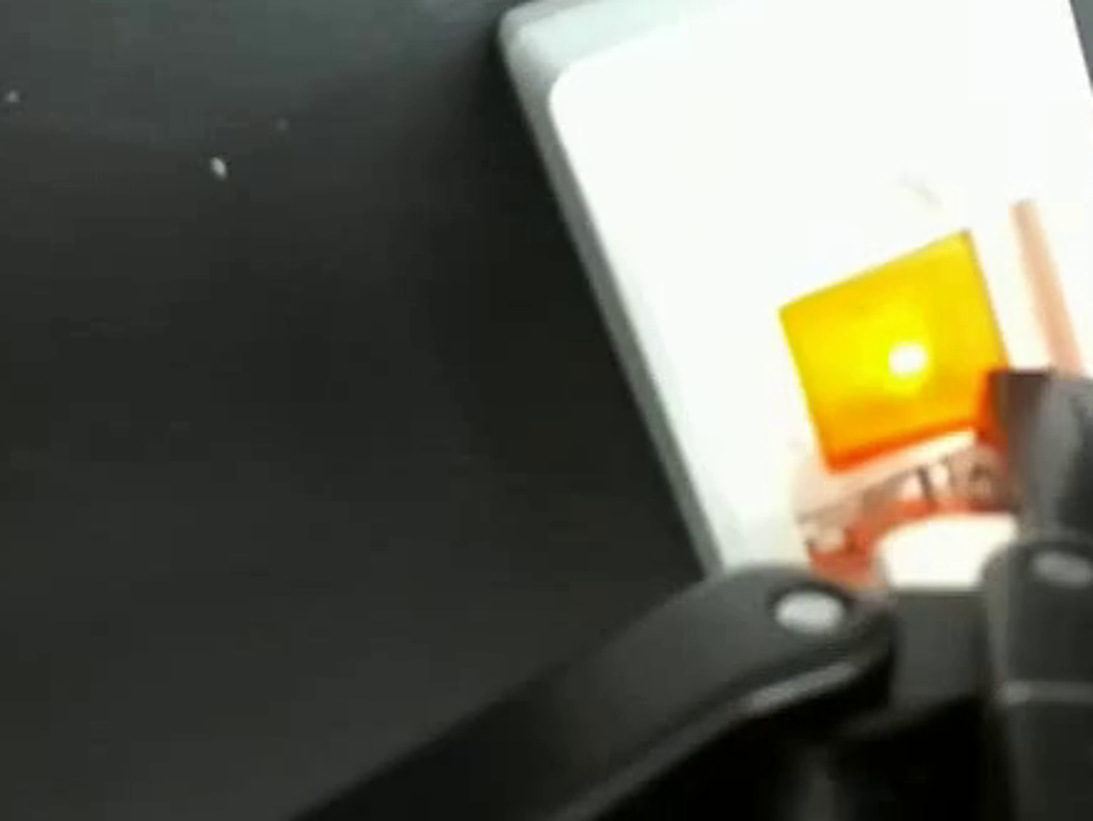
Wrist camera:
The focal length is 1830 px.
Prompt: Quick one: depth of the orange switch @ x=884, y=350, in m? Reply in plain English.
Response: The distance between the lens and the orange switch @ x=884, y=350 is 0.184 m.

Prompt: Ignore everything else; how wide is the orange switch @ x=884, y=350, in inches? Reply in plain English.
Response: To fit around the orange switch @ x=884, y=350, the fingers should spread 0.8 in.

